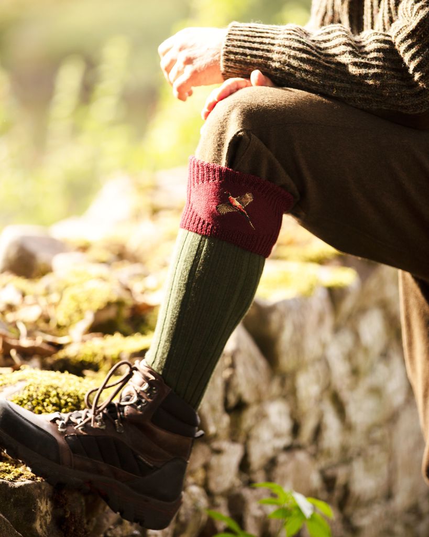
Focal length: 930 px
Check if the spot at (x=414, y=324) is closer to camera than the spot at (x=174, y=394). (yes/no) -> No
For this image, determine the depth of the green wool sock. [centimeters] Spell it out. -> One hundred thirty centimetres
need distance the red ribbed cuff @ (x=234, y=206) to the green wool sock @ (x=201, y=310)
[centimeters] Spell it out. -> Fifteen centimetres
What's the depth of the red ribbed cuff @ (x=234, y=206) in this frame? [centimeters] Spell it out. -> One hundred twenty-eight centimetres
Give the depth of the spot at (x=390, y=94) relative to the camera. [centimeters] Spell it out. -> One hundred thirty-one centimetres
